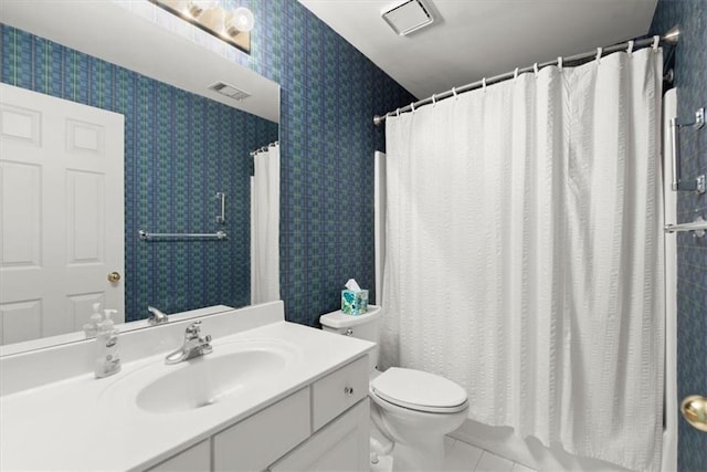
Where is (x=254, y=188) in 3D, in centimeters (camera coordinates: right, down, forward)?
(-41, -20, 137)

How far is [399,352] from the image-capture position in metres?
2.05

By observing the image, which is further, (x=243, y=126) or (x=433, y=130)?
(x=433, y=130)

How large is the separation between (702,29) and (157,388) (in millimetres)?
1933

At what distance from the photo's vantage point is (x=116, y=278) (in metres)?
1.00

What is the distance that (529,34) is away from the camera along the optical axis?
179cm

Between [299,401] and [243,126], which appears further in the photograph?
[243,126]

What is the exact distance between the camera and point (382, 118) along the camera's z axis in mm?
2143

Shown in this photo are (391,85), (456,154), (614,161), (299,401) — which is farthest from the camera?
(391,85)

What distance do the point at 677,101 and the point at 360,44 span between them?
149 centimetres

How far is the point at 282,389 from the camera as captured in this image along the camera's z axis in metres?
0.81

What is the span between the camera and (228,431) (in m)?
0.69

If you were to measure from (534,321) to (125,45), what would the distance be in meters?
1.93

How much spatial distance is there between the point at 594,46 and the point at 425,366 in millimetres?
2061

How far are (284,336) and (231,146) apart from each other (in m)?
0.76

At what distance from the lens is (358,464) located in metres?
1.09

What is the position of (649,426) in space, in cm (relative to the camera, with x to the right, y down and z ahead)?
(122, 78, 136)

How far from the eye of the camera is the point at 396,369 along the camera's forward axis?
1720 mm

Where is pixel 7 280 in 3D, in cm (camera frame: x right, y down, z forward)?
(-86, 11, 82)

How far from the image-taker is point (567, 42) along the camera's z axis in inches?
72.7

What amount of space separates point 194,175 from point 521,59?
2.00m

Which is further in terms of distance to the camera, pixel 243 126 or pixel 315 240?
pixel 315 240

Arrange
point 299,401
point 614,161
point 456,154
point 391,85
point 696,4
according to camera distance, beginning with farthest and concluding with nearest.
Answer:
point 391,85 → point 456,154 → point 614,161 → point 696,4 → point 299,401
